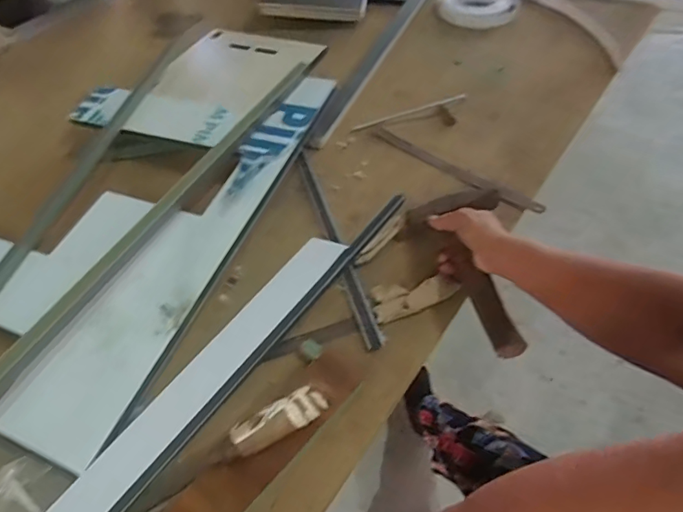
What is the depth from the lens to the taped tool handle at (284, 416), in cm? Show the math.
Edge pixels: (231, 447), (325, 396)
Real size across the line of sight: about 10.2 cm
Apparent size = sqrt((325 - 231)^2 + (447 - 396)^2) = 107 px
Focal length: about 470 px
Distance = focal length * real size / apparent size = 470 * 10.2 / 107 = 44.8 cm
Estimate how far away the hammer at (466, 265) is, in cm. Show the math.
Edge pixels: (470, 188), (501, 358)
Real size across the line of sight: about 21.7 cm
Apparent size = sqrt((501 - 470)^2 + (358 - 188)^2) = 173 px
Distance = focal length * real size / apparent size = 470 * 21.7 / 173 = 59.0 cm
